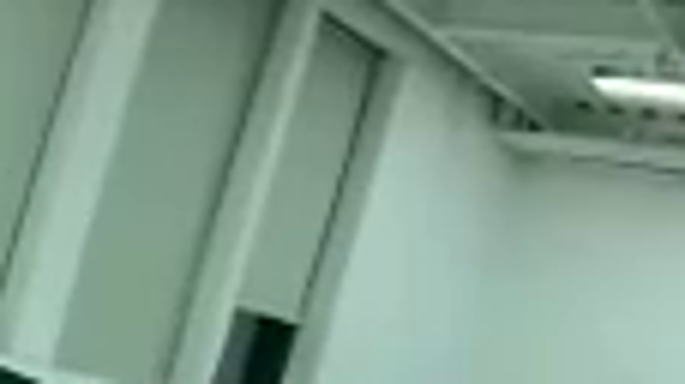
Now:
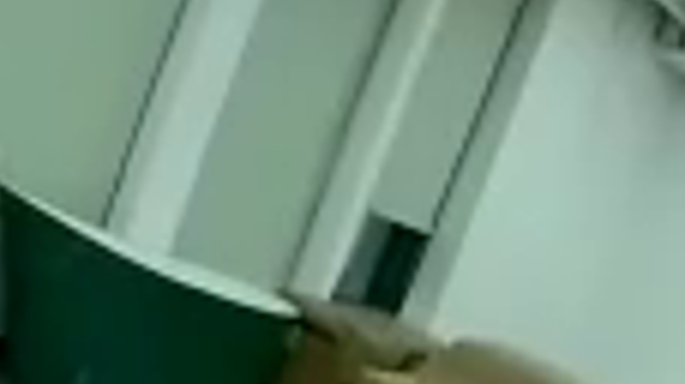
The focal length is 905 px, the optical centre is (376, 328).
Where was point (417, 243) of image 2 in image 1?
[285, 333]
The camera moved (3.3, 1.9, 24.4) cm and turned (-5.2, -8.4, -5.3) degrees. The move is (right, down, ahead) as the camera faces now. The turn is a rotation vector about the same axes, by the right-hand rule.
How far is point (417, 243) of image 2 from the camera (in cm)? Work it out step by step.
Same point in image 1: (285, 333)
Lens distortion: small
Without the rotation = (285, 333) rotated by (5.2, 8.4, 5.3) degrees = (422, 248)
Disparity in x = 422 − 417 = 5 px, too small to triangulate
Depth by eye ≈ 497.5 cm
